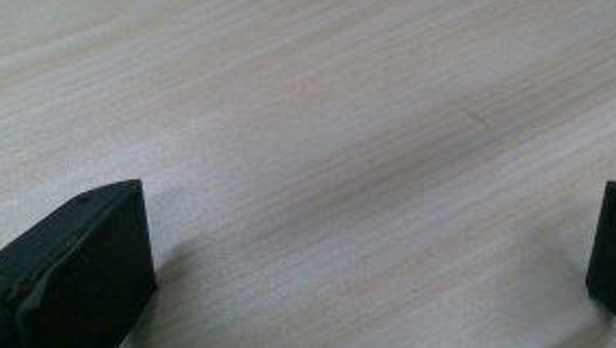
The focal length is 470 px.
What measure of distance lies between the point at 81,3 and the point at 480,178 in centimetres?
12.0

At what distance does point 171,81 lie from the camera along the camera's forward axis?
0.406ft

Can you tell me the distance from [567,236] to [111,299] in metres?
0.09

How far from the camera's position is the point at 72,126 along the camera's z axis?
119 mm

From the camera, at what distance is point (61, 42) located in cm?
13.1

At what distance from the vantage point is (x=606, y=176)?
0.11m

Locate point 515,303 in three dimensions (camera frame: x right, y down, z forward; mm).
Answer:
(43, 27, 95)

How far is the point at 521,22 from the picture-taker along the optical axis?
0.13 m

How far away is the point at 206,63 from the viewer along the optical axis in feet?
0.41

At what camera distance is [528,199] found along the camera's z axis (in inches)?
4.13

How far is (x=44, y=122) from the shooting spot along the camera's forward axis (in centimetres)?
11.9

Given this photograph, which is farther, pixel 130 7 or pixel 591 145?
pixel 130 7

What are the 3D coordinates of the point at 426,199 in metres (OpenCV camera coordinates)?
(0.027, 0.006, 0.106)

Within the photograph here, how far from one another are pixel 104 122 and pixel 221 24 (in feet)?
0.14

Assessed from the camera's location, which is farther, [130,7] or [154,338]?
[130,7]

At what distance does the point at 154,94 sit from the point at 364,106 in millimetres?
54

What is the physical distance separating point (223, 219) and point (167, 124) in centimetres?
3.0

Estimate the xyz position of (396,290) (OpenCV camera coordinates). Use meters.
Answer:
(0.019, 0.024, 0.097)

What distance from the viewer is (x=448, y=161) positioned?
0.362 ft

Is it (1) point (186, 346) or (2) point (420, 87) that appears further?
(2) point (420, 87)
